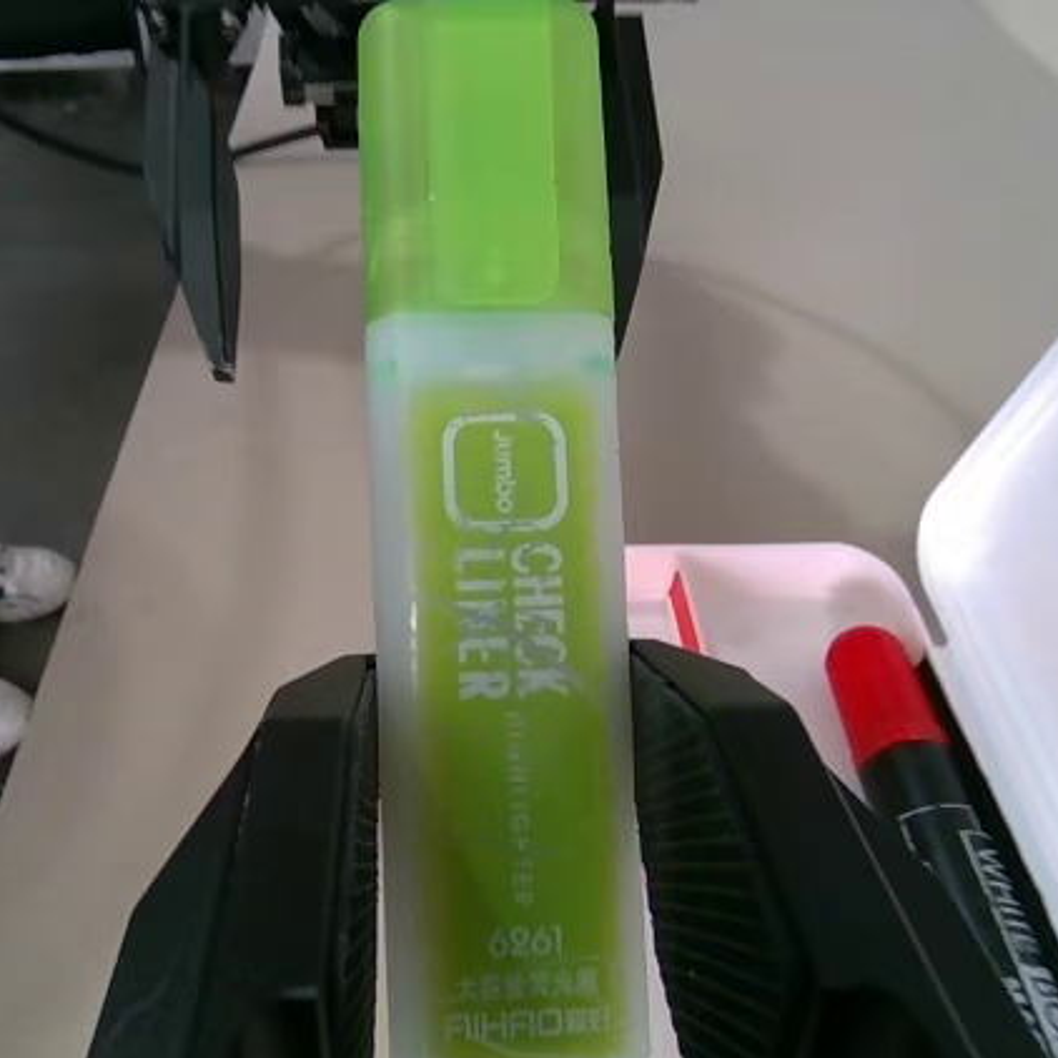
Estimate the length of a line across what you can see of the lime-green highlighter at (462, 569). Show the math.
Actual span ≈ 2.3 cm
Edge pixels: (375, 572), (623, 564)
Span in the image = √((623 - 375)² + (572 - 564)²) = 248 px
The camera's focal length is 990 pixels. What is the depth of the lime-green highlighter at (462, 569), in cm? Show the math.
Distance from the camera = focal length × actual span / span in the image = 990 × 2.3 / 248 = 9.2 cm
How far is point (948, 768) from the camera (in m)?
0.17
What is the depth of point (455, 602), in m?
0.09
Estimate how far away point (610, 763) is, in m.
0.09
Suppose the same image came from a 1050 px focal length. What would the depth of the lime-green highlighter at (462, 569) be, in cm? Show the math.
Distance from the camera = focal length × actual span / span in the image = 1050 × 2.3 / 248 = 9.7 cm
